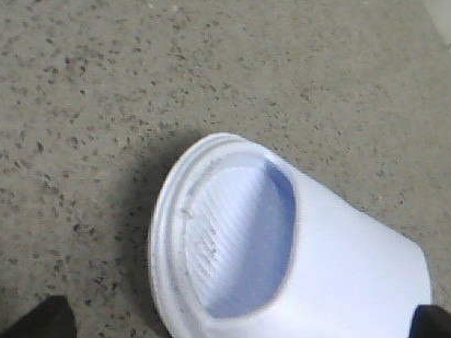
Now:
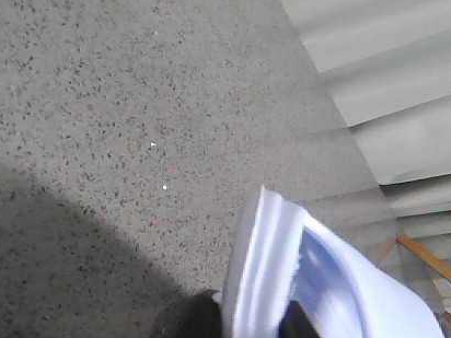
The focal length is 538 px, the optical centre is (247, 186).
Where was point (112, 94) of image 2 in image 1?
hidden
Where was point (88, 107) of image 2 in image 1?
hidden
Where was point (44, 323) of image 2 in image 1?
out of view
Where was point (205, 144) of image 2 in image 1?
hidden
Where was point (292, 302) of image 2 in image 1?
moved
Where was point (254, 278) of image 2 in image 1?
moved
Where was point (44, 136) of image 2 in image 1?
hidden
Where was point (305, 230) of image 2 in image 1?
moved
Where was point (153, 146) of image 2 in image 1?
hidden
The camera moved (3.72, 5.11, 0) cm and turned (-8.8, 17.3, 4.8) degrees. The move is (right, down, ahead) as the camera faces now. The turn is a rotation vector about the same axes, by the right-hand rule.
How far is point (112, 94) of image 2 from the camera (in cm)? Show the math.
In image 1: hidden, so can't triangulate
Estimated depth ≈ 30.2 cm
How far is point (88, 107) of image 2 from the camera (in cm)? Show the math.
In image 1: hidden, so can't triangulate
Estimated depth ≈ 28.2 cm
